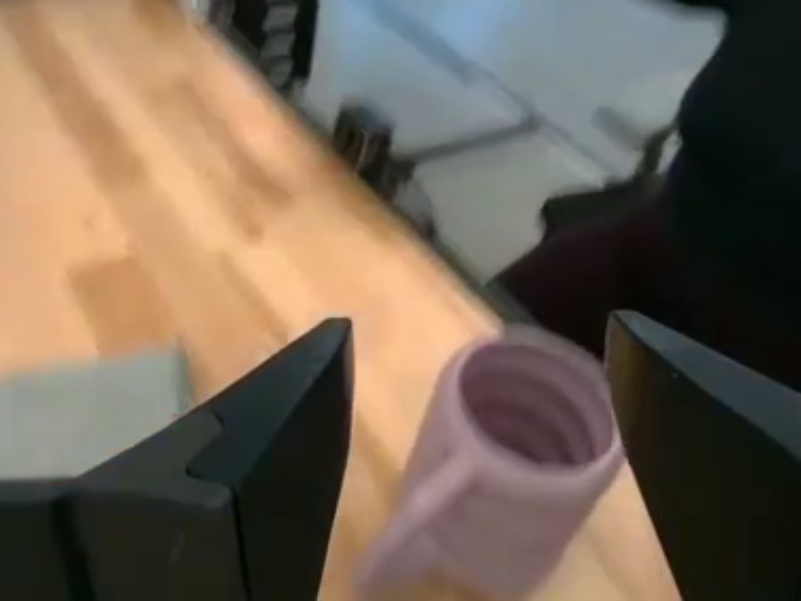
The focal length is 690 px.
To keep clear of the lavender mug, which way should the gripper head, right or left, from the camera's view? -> left
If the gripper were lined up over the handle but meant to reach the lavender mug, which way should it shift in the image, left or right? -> right
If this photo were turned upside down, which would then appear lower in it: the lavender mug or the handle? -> the lavender mug
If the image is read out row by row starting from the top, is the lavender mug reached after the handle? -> no
